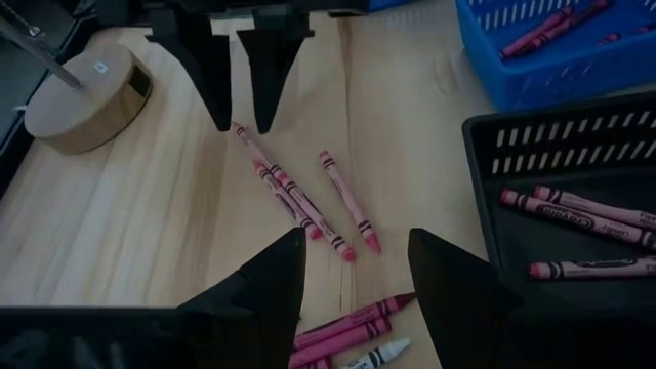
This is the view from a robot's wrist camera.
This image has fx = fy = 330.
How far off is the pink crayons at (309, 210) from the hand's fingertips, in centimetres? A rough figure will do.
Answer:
13 centimetres
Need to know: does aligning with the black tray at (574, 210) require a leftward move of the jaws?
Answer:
No
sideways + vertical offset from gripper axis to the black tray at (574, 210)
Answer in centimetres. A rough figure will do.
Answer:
13 centimetres right and 2 centimetres down
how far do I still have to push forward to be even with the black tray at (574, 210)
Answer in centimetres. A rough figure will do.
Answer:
8 centimetres
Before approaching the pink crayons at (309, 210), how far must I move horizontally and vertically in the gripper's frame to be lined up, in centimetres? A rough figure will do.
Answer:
3 centimetres left and 4 centimetres down
